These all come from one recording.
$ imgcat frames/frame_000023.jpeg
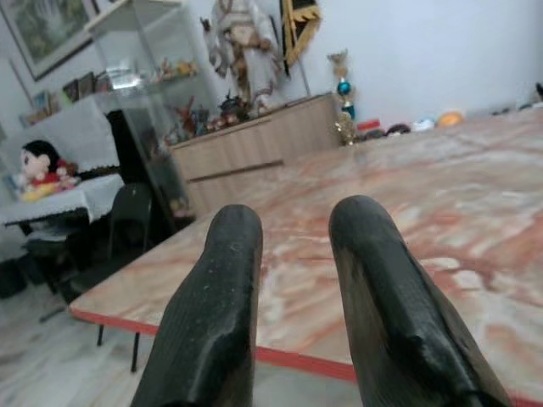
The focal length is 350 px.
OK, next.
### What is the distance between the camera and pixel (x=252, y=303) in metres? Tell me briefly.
In camera coordinates, pixel (x=252, y=303) has a depth of 0.066 meters.

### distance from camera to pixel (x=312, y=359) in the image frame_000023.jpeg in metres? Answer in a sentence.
The distance between the lens and pixel (x=312, y=359) in the image frame_000023.jpeg is 0.273 meters.

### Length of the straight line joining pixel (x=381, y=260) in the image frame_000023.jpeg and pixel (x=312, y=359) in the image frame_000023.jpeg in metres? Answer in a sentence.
The actual distance between pixel (x=381, y=260) in the image frame_000023.jpeg and pixel (x=312, y=359) in the image frame_000023.jpeg is close to 0.232 meters.

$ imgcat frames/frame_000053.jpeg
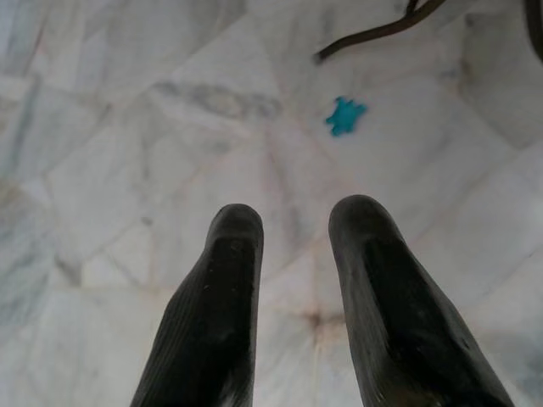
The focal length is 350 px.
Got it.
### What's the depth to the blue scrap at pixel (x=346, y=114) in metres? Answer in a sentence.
The photo places the blue scrap at pixel (x=346, y=114) at a depth of 0.782 meters.

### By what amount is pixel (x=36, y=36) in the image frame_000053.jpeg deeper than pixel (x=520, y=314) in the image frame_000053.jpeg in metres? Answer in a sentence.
The camera's distance to pixel (x=36, y=36) in the image frame_000053.jpeg is greater than its distance to pixel (x=520, y=314) in the image frame_000053.jpeg by 0.569 meters.

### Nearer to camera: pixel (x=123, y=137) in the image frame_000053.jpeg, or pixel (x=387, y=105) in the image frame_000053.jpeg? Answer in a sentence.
Of pixel (x=123, y=137) in the image frame_000053.jpeg and pixel (x=387, y=105) in the image frame_000053.jpeg, the camera is closer to pixel (x=387, y=105) in the image frame_000053.jpeg.

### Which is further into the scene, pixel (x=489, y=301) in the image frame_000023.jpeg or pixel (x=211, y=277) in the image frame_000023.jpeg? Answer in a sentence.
Out of pixel (x=489, y=301) in the image frame_000023.jpeg and pixel (x=211, y=277) in the image frame_000023.jpeg, the one further from the camera is pixel (x=489, y=301) in the image frame_000023.jpeg.

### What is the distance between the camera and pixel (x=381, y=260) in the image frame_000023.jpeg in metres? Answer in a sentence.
The distance between the camera and pixel (x=381, y=260) in the image frame_000023.jpeg comes out to 0.072 meters.

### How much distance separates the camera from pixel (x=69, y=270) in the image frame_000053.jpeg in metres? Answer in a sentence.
The estimated depth of pixel (x=69, y=270) in the image frame_000053.jpeg from the camera is 0.863 meters.

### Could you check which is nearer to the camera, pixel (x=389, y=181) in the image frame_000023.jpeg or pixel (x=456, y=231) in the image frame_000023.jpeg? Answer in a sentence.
Pixel (x=389, y=181) in the image frame_000023.jpeg and pixel (x=456, y=231) in the image frame_000023.jpeg differ in depth, and the closer of them is pixel (x=456, y=231) in the image frame_000023.jpeg.

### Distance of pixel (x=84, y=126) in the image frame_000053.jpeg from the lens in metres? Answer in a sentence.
In camera coordinates, pixel (x=84, y=126) in the image frame_000053.jpeg has a depth of 0.971 meters.

